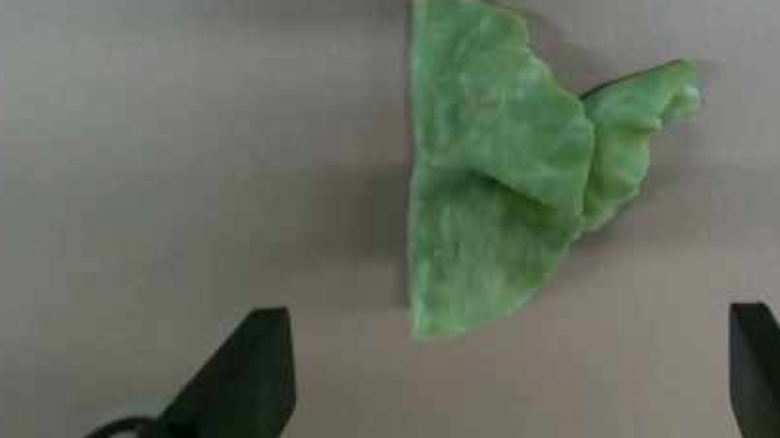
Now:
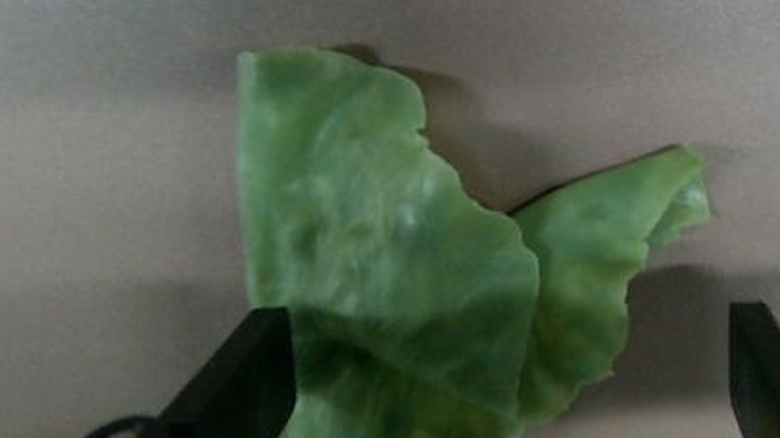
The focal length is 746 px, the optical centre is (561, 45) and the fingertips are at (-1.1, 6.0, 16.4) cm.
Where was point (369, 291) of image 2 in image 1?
[496, 138]
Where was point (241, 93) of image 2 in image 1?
[415, 21]
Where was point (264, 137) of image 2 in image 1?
[429, 47]
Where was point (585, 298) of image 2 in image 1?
[621, 148]
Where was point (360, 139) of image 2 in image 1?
[487, 49]
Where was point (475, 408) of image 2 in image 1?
[555, 211]
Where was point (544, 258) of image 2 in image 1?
[598, 125]
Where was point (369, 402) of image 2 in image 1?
[492, 207]
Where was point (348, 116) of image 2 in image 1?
[480, 35]
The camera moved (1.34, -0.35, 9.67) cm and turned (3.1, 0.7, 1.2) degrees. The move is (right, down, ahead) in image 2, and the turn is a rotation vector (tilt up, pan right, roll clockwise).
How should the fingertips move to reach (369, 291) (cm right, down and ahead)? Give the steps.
Same point in image 1: (496, 138)
Lens distortion: small
Without the rotation = (496, 138) rotated by (-3.1, -0.7, -1.2) degrees = (489, 181)
Shift in x = 489 - 369 = 120 px
Pixels from centre = 489 - 561 = -72 px
Depth = (focal length · move right - pixels from centre · move ahead) / shift = (746 · 1.34 - (-72) · 9.67) / 120 = (999.64 - (-696.24)) / 120 = 1695.88 / 120 = 14.1 cm
Right of the camera = (x - centre x) · depth / focal length = (369 - 561) · 14.1 / 746 = -3.6 cm
Down from the camera = (y - centre y) · depth / focal length = (291 - 45) · 14.1 / 746 = 4.6 cm
Offset = (right, down, depth) - fingertips = (-3.6, 4.6, 14.1) - (-1.1, 6.0, 16.4) = (-2.5, -1.4, -2.3) cm
Between the fingers? maybe
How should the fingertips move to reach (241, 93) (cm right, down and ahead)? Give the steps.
Same point in image 1: (415, 21)
Lens distortion: small
Without the rotation = (415, 21) rotated by (-3.1, -0.7, -1.2) degrees = (405, 65)
Shift in x = 405 - 241 = 164 px
Pixels from centre = 405 - 561 = -156 px
Depth = (focal length · move right - pixels from centre · move ahead) / shift = (746 · 1.34 - (-156) · 9.67) / 164 = (999.64 - (-1508.52)) / 164 = 2508.16 / 164 = 15.3 cm
Right of the camera = (x - centre x) · depth / focal length = (241 - 561) · 15.3 / 746 = -6.6 cm
Down from the camera = (y - centre y) · depth / focal length = (93 - 45) · 15.3 / 746 = 1.0 cm
Offset = (right, down, depth) - fingertips = (-6.6, 1.0, 15.3) - (-1.1, 6.0, 16.4) = (-5.5, -5.0, -1.1) cm
Between the fingers? no
